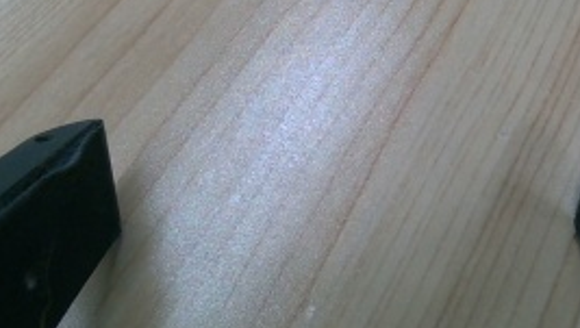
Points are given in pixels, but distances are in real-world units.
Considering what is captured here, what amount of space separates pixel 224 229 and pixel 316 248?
0.062ft

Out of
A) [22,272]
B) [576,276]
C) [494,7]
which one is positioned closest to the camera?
[22,272]

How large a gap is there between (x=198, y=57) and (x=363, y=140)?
0.044 metres

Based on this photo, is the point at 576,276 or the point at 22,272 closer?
the point at 22,272

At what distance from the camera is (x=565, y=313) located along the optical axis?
89mm

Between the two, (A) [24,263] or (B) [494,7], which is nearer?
(A) [24,263]

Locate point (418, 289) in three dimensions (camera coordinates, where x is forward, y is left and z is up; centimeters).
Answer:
(9.2, -2.5, -2.5)

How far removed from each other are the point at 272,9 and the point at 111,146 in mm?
50

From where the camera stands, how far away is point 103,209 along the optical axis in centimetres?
8.2

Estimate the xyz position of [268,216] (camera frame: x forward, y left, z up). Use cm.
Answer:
(9.8, 0.4, -1.1)

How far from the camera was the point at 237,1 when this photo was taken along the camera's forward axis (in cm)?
11.7

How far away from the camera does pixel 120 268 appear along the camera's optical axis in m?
0.096

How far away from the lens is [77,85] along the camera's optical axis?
11.1cm

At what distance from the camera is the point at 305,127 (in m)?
0.105

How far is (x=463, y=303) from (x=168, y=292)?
2.26 inches

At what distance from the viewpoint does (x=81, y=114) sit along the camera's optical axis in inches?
4.25

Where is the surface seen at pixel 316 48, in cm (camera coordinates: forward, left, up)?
(11.2, -0.6, 2.8)

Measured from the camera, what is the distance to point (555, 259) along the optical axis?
0.303ft

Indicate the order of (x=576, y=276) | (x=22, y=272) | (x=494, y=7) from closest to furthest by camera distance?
(x=22, y=272)
(x=576, y=276)
(x=494, y=7)

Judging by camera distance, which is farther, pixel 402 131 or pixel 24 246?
pixel 402 131

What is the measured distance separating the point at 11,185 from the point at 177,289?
0.129 ft

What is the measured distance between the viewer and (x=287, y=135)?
0.104 metres

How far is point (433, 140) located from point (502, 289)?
0.034 metres
